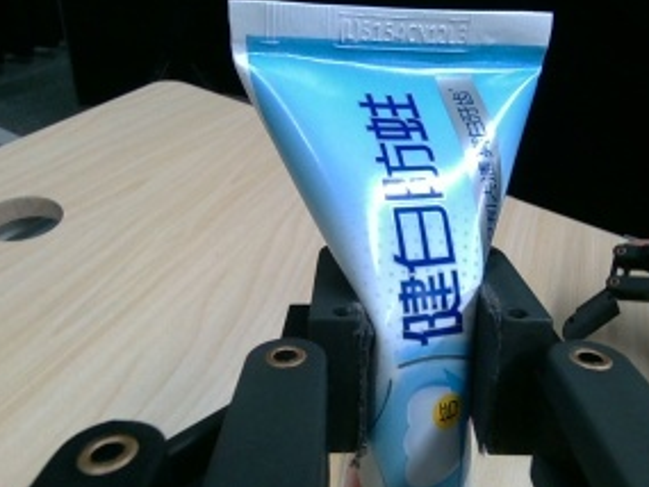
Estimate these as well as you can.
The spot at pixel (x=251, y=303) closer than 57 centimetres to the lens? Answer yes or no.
yes
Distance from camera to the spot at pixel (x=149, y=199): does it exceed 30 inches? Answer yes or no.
no
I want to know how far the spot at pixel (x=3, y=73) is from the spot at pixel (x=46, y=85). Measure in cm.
17.9 centimetres
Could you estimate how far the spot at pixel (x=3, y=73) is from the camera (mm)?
1934 millimetres
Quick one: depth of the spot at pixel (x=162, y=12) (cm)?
137.6 centimetres
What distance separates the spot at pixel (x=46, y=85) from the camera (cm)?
190.4 centimetres
